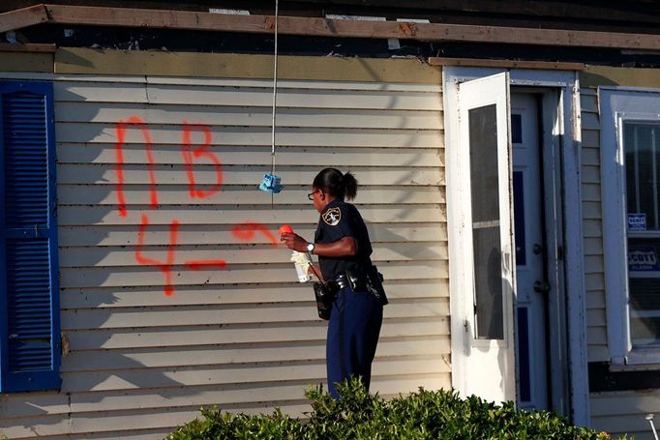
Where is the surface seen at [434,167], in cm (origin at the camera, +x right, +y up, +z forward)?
(73, 37, 1476)

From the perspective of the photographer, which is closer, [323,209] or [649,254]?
[323,209]

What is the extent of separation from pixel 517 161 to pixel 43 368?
419 cm

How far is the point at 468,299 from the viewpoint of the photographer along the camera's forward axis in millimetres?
14578

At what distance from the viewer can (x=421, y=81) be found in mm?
14750

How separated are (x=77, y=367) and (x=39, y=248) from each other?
31.3 inches

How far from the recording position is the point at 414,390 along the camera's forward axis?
47.5 ft

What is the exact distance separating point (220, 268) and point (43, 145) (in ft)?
4.97

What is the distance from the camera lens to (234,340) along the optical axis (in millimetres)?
13771

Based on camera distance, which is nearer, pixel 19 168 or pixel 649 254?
pixel 19 168

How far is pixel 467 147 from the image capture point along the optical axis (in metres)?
14.6

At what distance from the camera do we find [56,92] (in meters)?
13.1

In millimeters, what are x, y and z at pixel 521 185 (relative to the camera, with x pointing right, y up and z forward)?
(1403, 256, 15385)

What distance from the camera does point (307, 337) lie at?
1407 cm

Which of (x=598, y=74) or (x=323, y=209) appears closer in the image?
(x=323, y=209)

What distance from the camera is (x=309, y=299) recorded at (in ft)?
46.2

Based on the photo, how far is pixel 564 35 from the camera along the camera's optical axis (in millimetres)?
15385

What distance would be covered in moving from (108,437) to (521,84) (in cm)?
409

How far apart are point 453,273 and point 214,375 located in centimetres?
201

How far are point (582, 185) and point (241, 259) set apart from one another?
293 cm

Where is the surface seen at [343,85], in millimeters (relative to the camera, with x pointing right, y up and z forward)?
(90, 922, 14376)
